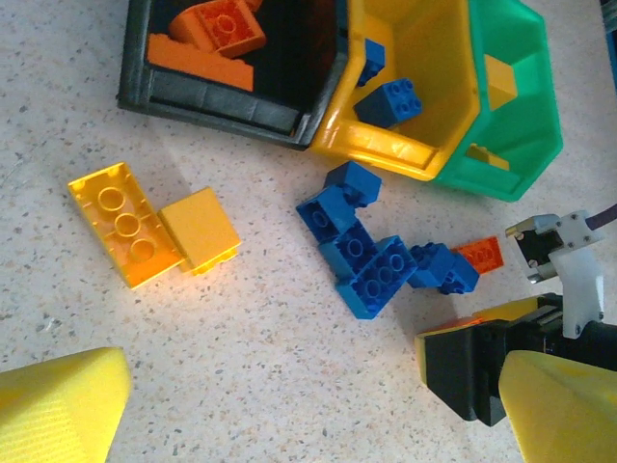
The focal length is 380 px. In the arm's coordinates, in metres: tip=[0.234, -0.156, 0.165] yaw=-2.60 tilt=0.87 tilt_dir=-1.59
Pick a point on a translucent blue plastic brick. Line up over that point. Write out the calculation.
Translucent blue plastic brick: pixel (367, 291)
Spot straight below the gripper: (176, 339)
Offset right in the image: about 0.132 m
Offset up in the image: about 0.033 m
Image right, in the arm's axes = (cos(yaw), sin(yaw)) = (cos(-2.60), sin(-2.60)) = (-0.857, -0.516)
Image up, in the arm's axes = (-sin(yaw), cos(yaw)) = (0.516, -0.857)
Move = offset right * image right + offset up * image up = 0.132 * (-0.857, -0.516) + 0.033 * (0.516, -0.857) = (-0.096, -0.096) m
Target = tip + move = (0.234, -0.156) + (-0.096, -0.096) = (0.138, -0.252) m
Distance to move = sqrt((-0.096)^2 + (-0.096)^2) = 0.136 m
Lined up before moving (within 0.02 m)? 0.136 >= 0.02, so no
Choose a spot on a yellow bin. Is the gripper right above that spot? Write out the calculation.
Yellow bin: pixel (425, 36)
Spot straight below the gripper: (176, 339)
Offset right in the image: about 0.181 m
Offset up in the image: about 0.255 m
Image right, in the arm's axes = (cos(yaw), sin(yaw)) = (cos(-2.60), sin(-2.60)) = (-0.857, -0.516)
Image up, in the arm's axes = (-sin(yaw), cos(yaw)) = (0.516, -0.857)
Move = offset right * image right + offset up * image up = 0.181 * (-0.857, -0.516) + 0.255 * (0.516, -0.857) = (-0.024, -0.312) m
Target = tip + move = (0.234, -0.156) + (-0.024, -0.312) = (0.210, -0.468) m
Distance to move = sqrt((-0.024)^2 + (-0.312)^2) = 0.313 m
Lined up (within 0.02 m)? 0.313 >= 0.02, so no
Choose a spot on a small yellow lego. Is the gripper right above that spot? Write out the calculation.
Small yellow lego: pixel (196, 221)
Spot straight below the gripper: (176, 339)
Offset right in the image: about -0.002 m
Offset up in the image: about 0.065 m
Image right, in the arm's axes = (cos(yaw), sin(yaw)) = (cos(-2.60), sin(-2.60)) = (-0.857, -0.516)
Image up, in the arm's axes = (-sin(yaw), cos(yaw)) = (0.516, -0.857)
Move = offset right * image right + offset up * image up = -0.002 * (-0.857, -0.516) + 0.065 * (0.516, -0.857) = (0.035, -0.055) m
Target = tip + move = (0.234, -0.156) + (0.035, -0.055) = (0.269, -0.211) m
Distance to move = sqrt(0.035^2 + (-0.055)^2) = 0.065 m
Lined up (within 0.02 m)? 0.065 >= 0.02, so no
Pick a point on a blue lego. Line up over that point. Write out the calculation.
Blue lego: pixel (392, 103)
Spot straight below the gripper: (176, 339)
Offset right in the image: about 0.138 m
Offset up in the image: about 0.176 m
Image right, in the arm's axes = (cos(yaw), sin(yaw)) = (cos(-2.60), sin(-2.60)) = (-0.857, -0.516)
Image up, in the arm's axes = (-sin(yaw), cos(yaw)) = (0.516, -0.857)
Move = offset right * image right + offset up * image up = 0.138 * (-0.857, -0.516) + 0.176 * (0.516, -0.857) = (-0.027, -0.222) m
Target = tip + move = (0.234, -0.156) + (-0.027, -0.222) = (0.207, -0.378) m
Distance to move = sqrt((-0.027)^2 + (-0.222)^2) = 0.224 m
Lined up before moving (within 0.02 m)? 0.224 >= 0.02, so no
